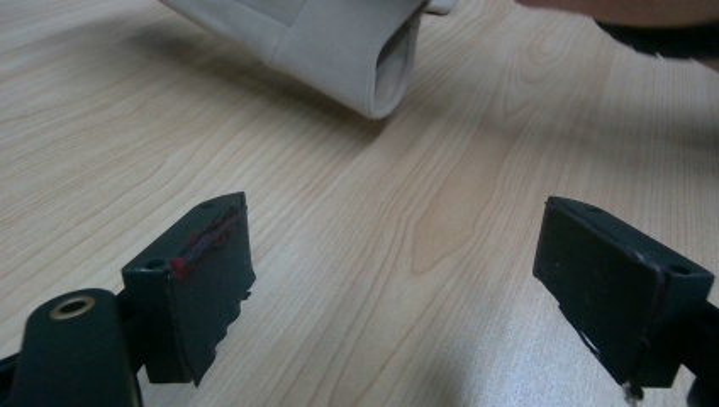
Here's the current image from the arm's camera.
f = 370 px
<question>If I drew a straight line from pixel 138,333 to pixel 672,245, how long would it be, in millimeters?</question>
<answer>Straight line: 197 millimeters.</answer>
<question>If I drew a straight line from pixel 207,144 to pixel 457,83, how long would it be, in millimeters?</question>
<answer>Straight line: 158 millimeters.</answer>
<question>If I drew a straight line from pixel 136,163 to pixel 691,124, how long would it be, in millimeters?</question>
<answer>Straight line: 312 millimeters.</answer>
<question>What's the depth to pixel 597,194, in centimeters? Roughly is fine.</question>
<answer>Looks like 18 centimeters.</answer>
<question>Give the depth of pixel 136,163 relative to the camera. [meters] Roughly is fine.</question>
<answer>Somewhere near 0.18 meters.</answer>
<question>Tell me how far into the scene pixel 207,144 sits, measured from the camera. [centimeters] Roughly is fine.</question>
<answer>Its depth is about 19 centimeters.</answer>
